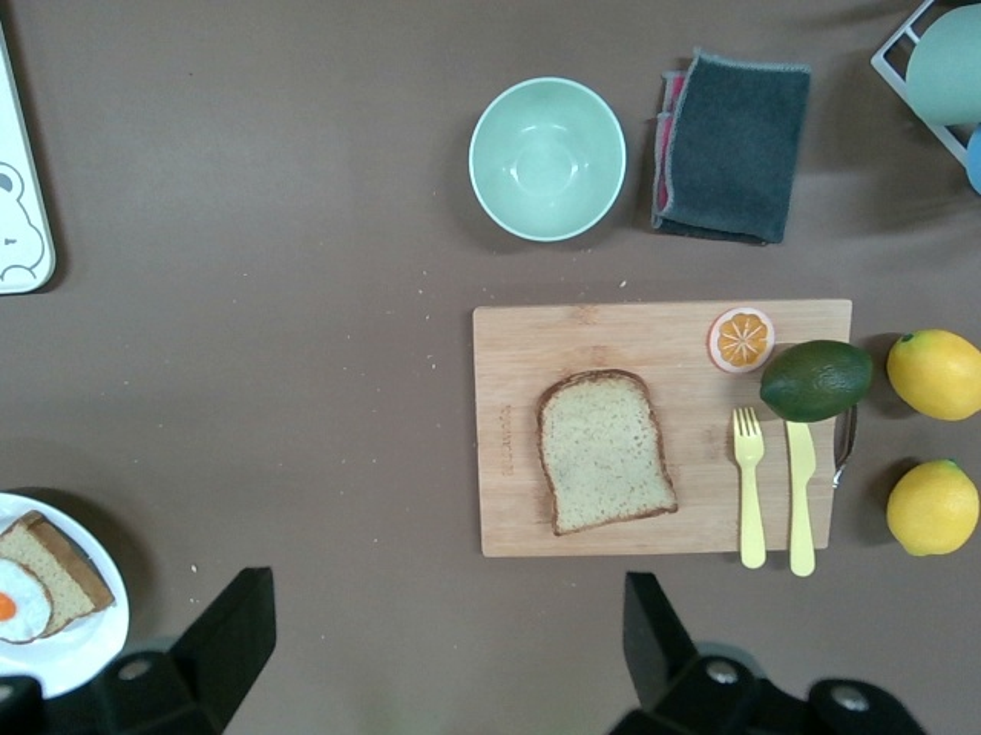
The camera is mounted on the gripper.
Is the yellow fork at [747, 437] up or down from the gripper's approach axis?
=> Down
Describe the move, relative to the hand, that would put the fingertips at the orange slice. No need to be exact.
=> Right 230 millimetres, up 48 millimetres, forward 354 millimetres
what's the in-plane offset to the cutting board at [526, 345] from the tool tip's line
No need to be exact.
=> Right 42 millimetres, up 39 millimetres
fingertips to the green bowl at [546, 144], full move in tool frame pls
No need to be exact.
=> Right 57 millimetres, up 206 millimetres, forward 346 millimetres
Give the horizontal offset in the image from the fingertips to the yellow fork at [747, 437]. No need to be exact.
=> Right 239 millimetres
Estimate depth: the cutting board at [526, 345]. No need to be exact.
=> ~524 millimetres
